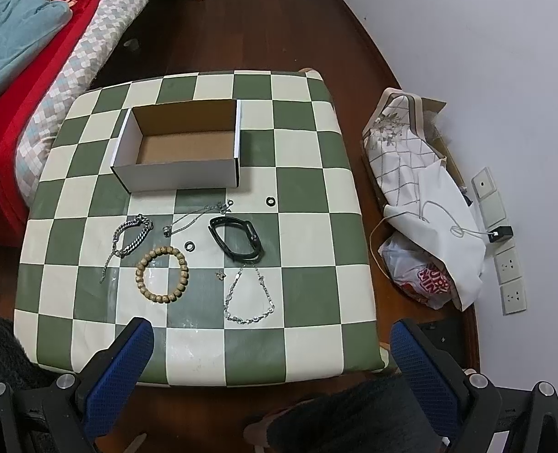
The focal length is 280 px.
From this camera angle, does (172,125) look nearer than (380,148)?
Yes

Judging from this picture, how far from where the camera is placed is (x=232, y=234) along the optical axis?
38.6cm

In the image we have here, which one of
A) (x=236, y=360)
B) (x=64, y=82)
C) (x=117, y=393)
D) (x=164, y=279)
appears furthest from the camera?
(x=64, y=82)

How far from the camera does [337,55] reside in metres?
1.332

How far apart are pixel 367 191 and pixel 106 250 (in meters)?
0.855

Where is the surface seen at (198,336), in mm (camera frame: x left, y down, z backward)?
(102, 138, -327)

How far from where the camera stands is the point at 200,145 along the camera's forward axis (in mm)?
440

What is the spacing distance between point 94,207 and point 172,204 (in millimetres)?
138

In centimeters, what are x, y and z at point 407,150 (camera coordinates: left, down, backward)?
(-41.0, -24.5, -81.6)

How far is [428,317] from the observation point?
79.5 cm

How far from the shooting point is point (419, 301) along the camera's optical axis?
80.4 cm

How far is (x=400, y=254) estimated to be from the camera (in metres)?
0.776

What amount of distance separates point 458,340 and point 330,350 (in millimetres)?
726

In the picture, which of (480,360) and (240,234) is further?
(480,360)

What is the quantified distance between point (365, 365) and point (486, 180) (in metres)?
0.722

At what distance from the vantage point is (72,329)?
0.303 m

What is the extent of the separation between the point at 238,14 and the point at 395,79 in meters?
1.104

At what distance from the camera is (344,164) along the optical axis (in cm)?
45.3

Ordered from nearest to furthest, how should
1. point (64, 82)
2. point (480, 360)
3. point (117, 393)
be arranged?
1. point (117, 393)
2. point (64, 82)
3. point (480, 360)

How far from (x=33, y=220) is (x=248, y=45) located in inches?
53.74

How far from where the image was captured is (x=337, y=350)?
33.6 cm

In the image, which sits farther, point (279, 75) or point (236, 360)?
point (279, 75)

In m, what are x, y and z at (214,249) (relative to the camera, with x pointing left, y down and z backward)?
(0.087, 0.030, -0.375)
